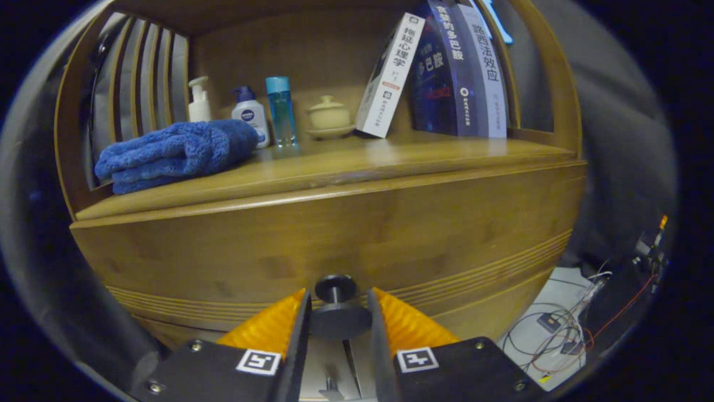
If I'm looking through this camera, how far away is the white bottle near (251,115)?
35.8 cm
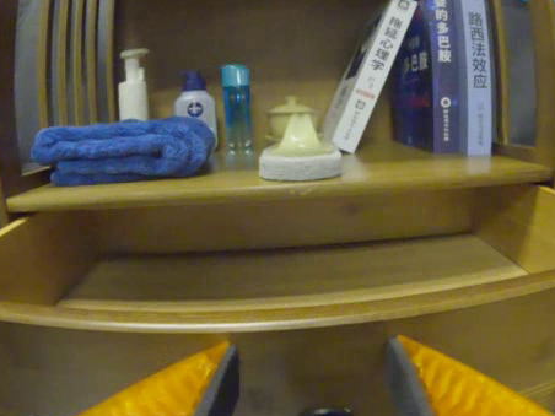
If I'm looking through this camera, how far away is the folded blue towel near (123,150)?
35.5 cm
